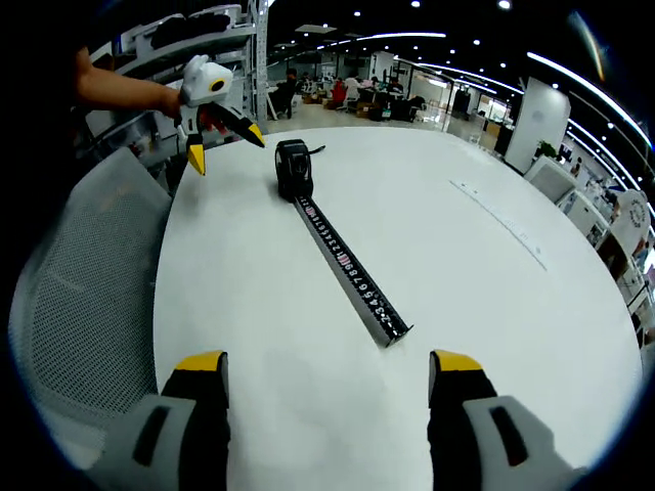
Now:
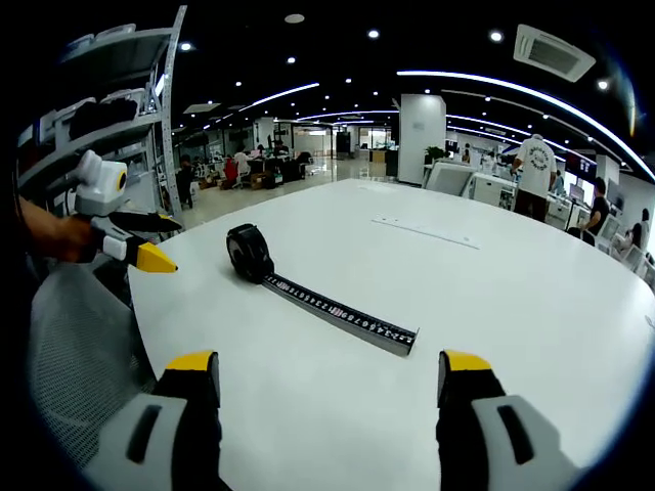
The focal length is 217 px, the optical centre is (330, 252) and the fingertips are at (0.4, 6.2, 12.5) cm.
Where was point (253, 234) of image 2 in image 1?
[296, 151]
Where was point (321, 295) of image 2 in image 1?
[338, 234]
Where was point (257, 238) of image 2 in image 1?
[300, 156]
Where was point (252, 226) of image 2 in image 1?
[300, 143]
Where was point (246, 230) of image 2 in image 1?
[291, 145]
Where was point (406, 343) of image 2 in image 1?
[390, 333]
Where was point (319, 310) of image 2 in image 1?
[328, 251]
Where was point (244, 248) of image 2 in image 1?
[284, 161]
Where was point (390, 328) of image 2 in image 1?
[385, 307]
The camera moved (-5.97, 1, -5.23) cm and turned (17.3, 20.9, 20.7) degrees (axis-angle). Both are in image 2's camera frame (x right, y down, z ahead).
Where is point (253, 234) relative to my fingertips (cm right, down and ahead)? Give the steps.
In image 1: (296, 151)
Lens distortion: small
With the camera's turn undone = (296, 151) rotated by (-17.3, -20.9, -20.7) degrees = (188, 247)
Parallax in x = 188 - 253 = -65 px
Pixels from centre = 188 - 330 = -142 px
Depth = (focal length × move right - pixels from centre × move ahead) / parallax = (217 × (-5.97) - (-142) × (-5.23)) / (-65) = (-1295.49 - 742.66) / (-65) = -2038.15 / (-65) = 31.4 cm
Right of the camera ≈ -11.8 cm
Down from the camera ≈ -2.7 cm
From the fingertips = (right, down, depth) - fingertips = (-11.8, -2.7, 31.4) - (0.4, 6.2, 12.5) = (-12.2, -8.9, 18.9) cm
Is that point where the fingertips would close? no
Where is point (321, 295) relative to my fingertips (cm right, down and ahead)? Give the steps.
In image 1: (338, 234)
Lens distortion: small
With the camera's turn undone = (338, 234) rotated by (-17.3, -20.9, -20.7) degrees = (262, 314)
Parallax in x = 262 - 321 = -59 px
Pixels from centre = 262 - 330 = -68 px
Depth = (focal length × move right - pixels from centre × move ahead) / parallax = (217 × (-5.97) - (-68) × (-5.23)) / (-59) = (-1295.49 - 355.64) / (-59) = -1651.13 / (-59) = 28.0 cm
Right of the camera = (x - centre x) × depth / focal length = (321 - 330) × 28.0 / 217 = -1.2 cm
Down from the camera = (y - centre y) × depth / focal length = (295 - 252) × 28.0 / 217 = 5.5 cm
From the fingertips = (right, down, depth) - fingertips = (-1.2, 5.5, 28.0) - (0.4, 6.2, 12.5) = (-1.6, -0.7, 15.5) cm
Is that point where the fingertips would close? no
